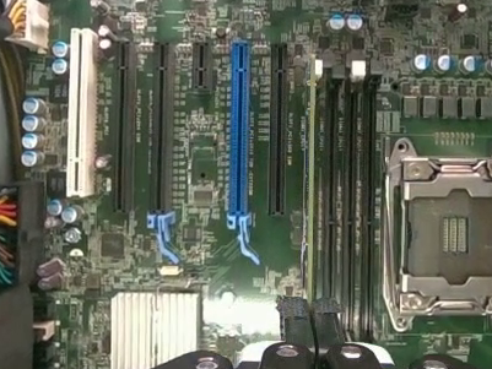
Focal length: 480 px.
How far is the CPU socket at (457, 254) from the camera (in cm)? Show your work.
Actual size: about 8.4 cm
Endpoints: (456, 159), (458, 314)
Size in the image = sqrt((458 - 456)^2 + (314 - 159)^2) = 155 px
Depth = focal length * actual size / size in the image = 480 * 8.4 / 155 = 26.0 cm
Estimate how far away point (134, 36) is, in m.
0.264
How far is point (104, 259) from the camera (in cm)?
26.0
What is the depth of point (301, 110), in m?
0.265
